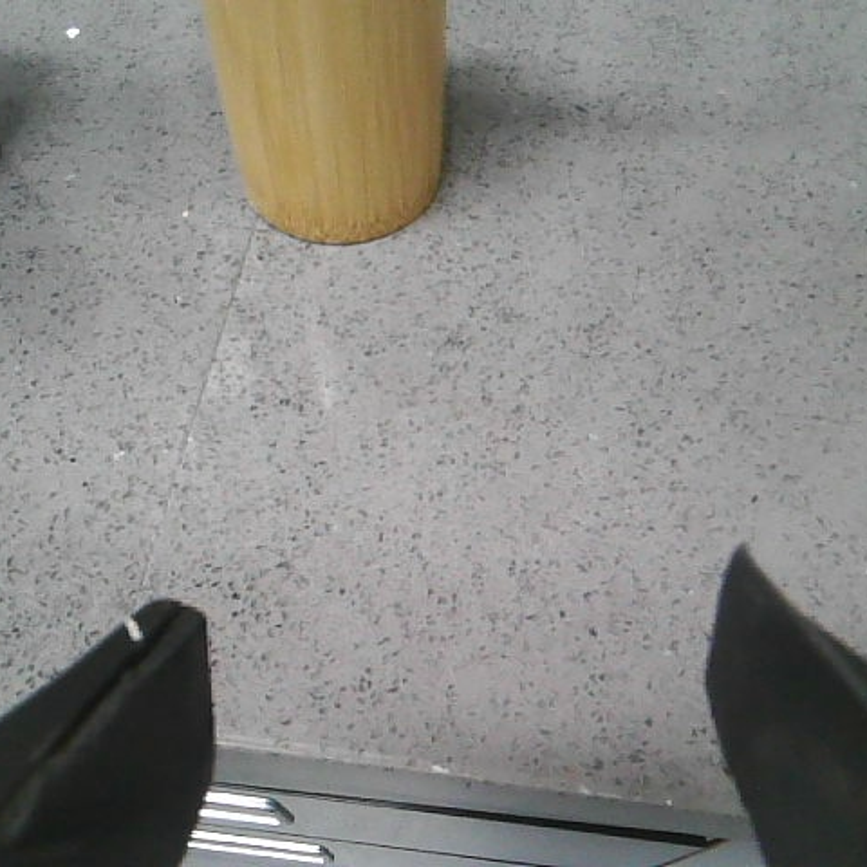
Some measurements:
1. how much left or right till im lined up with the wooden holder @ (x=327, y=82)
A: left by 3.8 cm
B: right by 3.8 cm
A
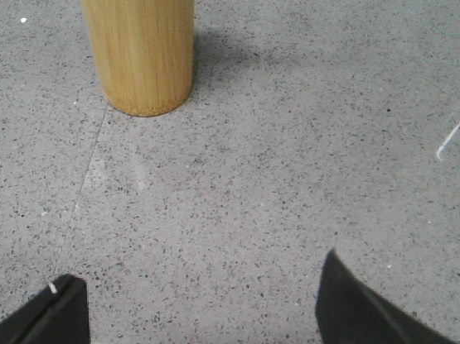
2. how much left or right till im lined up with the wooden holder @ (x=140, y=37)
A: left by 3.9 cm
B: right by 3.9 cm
A
